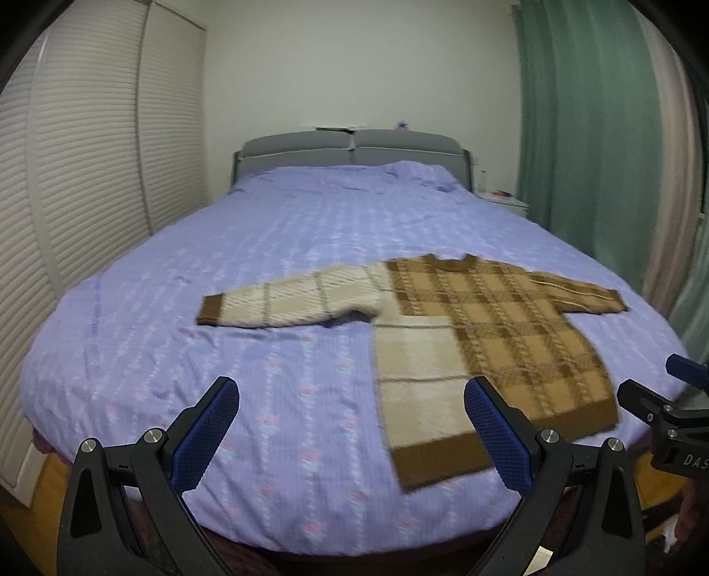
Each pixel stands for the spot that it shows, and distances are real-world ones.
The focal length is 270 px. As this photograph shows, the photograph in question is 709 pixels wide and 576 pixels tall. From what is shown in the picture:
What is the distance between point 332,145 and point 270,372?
1.914 m

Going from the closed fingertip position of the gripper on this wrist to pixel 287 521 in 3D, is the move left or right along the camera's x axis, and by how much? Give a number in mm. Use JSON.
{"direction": "left", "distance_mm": 68}

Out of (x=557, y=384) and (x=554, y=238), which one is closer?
(x=557, y=384)

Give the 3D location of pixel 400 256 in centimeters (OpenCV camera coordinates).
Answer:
(10.3, -10.1, 58.1)

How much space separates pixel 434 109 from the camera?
179.9 centimetres

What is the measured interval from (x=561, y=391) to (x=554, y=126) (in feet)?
7.011

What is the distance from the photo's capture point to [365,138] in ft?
5.923

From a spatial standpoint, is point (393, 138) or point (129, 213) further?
point (393, 138)

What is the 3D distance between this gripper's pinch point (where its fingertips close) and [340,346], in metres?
0.254

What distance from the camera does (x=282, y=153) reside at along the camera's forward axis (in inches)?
69.58

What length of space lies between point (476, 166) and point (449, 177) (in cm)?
86.8

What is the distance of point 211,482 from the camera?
228 millimetres

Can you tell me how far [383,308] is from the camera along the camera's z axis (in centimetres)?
42.6

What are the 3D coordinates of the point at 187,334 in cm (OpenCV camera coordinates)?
(-27.2, 5.1, 39.2)

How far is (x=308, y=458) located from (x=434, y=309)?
0.980 feet

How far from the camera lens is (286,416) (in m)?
0.300

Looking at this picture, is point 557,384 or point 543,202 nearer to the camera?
point 557,384

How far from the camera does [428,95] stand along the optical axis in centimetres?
173.4

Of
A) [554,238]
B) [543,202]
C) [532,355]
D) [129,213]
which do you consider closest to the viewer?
[532,355]

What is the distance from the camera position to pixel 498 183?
82.66 inches

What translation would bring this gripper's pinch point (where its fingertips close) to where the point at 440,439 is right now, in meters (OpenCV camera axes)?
(0.097, 0.115, 0.134)

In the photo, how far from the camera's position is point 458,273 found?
540 millimetres

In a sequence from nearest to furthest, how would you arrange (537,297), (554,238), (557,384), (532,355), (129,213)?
(557,384) → (532,355) → (537,297) → (554,238) → (129,213)

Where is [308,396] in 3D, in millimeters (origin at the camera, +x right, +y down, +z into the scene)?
(-54, 115, 323)

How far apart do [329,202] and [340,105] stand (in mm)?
1427

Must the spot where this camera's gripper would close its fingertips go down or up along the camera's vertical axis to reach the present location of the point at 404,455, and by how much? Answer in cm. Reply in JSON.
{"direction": "down", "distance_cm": 12.6}

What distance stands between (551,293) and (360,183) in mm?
1180
